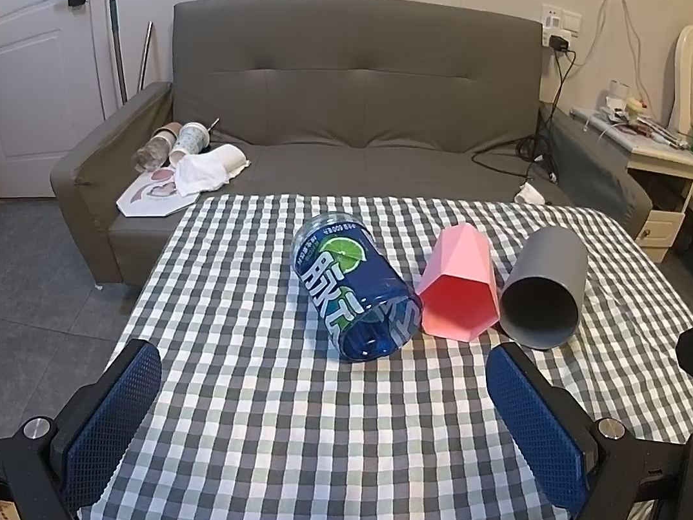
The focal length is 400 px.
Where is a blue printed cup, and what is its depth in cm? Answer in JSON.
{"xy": [352, 283], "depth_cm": 26.0}
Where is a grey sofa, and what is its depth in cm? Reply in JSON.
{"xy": [357, 93], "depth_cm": 110.5}
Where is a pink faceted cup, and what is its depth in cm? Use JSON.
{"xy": [461, 283], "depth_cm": 27.4}
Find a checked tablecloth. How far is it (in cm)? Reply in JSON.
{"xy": [312, 435], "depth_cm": 22.8}
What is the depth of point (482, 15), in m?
1.004
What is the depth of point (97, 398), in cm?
7.3
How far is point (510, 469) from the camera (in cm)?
20.0
